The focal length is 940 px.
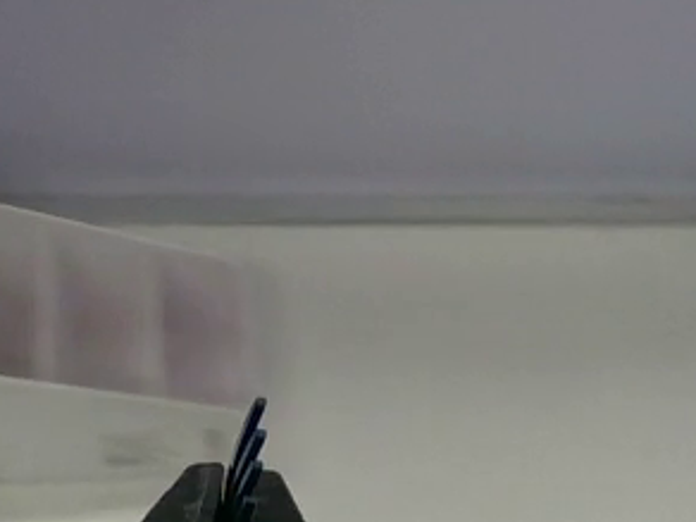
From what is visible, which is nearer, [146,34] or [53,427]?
[53,427]

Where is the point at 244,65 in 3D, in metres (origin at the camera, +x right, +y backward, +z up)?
(-0.059, -0.541, 0.109)

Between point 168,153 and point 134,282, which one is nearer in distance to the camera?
point 134,282

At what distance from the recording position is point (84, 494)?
492 mm

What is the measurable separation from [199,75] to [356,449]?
0.232 metres

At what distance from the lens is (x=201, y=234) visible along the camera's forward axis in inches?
24.26

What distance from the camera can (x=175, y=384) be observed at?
51.0cm

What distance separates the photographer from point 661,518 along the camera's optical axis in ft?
1.734

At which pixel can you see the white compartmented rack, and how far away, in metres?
(29, 420), 0.418 metres

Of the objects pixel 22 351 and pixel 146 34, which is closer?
pixel 22 351

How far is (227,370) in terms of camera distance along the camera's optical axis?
0.531 metres

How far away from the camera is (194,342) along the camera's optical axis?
1.695ft

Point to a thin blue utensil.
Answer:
[249, 430]

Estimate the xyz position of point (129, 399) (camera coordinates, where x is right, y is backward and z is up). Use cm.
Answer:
(-9.8, -41.0, -6.2)

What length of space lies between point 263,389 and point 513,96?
228 millimetres

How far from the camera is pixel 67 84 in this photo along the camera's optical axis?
1.775 ft

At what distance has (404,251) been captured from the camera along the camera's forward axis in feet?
2.043

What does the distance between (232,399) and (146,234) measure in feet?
0.476

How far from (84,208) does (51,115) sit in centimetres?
7.7
